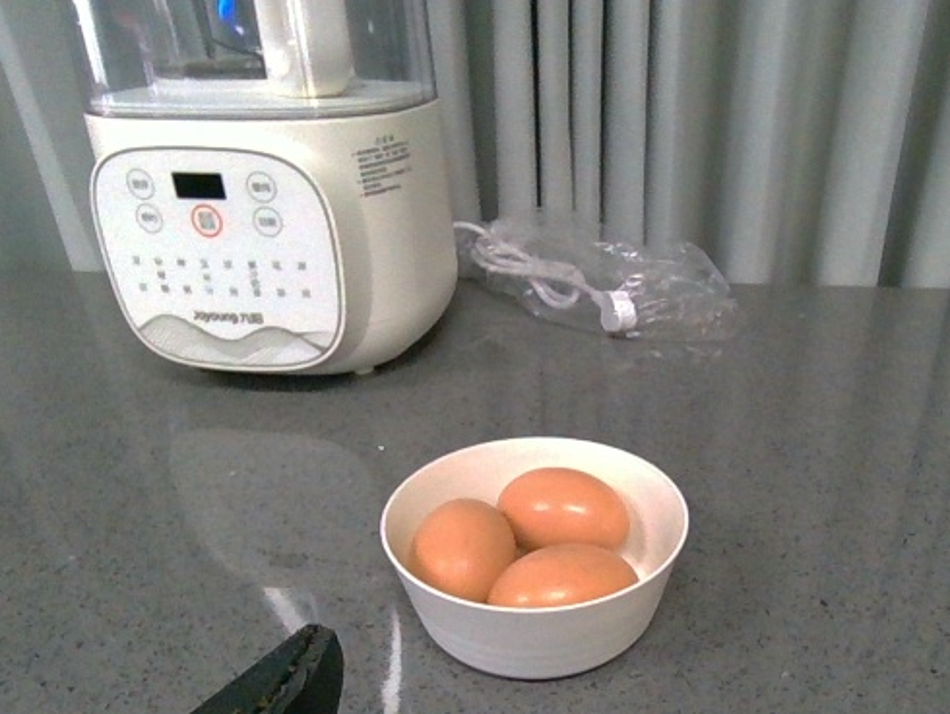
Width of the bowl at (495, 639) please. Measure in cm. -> Approximately 11.2cm
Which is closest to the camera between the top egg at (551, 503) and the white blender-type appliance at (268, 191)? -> The top egg
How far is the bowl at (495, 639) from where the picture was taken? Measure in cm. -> Approximately 26.7cm
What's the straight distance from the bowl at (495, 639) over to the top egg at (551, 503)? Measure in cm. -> Approximately 7.4cm
